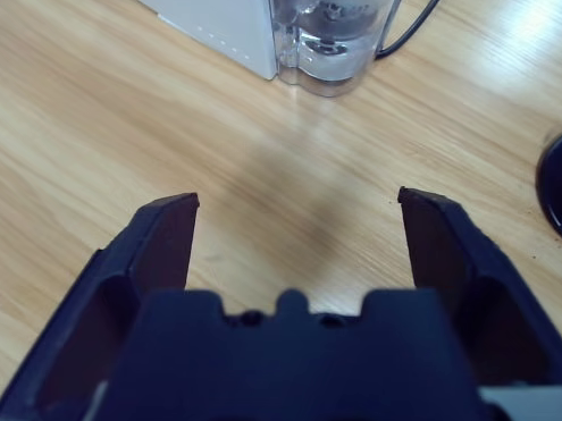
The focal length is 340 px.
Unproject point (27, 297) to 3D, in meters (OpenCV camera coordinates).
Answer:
(-0.199, 0.069, 0.269)

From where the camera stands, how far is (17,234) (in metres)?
0.278

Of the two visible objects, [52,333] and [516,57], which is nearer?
[52,333]

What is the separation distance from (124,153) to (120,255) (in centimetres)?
23.4

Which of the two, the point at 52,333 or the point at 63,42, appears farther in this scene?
the point at 63,42

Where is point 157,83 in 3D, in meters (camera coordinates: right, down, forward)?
(-0.108, -0.111, 0.298)

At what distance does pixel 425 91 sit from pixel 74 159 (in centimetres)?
30.3

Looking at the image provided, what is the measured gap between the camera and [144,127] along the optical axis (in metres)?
0.291

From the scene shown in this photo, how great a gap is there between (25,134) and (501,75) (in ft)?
1.358

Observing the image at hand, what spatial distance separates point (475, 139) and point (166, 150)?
25.9 cm

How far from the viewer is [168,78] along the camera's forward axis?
0.298 m

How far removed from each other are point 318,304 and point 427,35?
252mm

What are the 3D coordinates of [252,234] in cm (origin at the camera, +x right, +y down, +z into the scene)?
(-2.3, 1.9, 27.1)

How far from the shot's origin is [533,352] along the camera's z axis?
0.060 m

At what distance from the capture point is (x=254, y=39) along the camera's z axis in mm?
246

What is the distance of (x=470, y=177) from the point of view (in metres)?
0.271

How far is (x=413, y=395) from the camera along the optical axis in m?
0.044

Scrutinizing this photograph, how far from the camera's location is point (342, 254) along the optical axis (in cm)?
26.5

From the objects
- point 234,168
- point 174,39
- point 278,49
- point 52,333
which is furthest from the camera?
point 174,39

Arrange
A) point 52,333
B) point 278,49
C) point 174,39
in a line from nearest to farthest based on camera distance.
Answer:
1. point 52,333
2. point 278,49
3. point 174,39

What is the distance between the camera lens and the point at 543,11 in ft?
0.966

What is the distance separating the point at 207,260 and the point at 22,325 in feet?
0.497
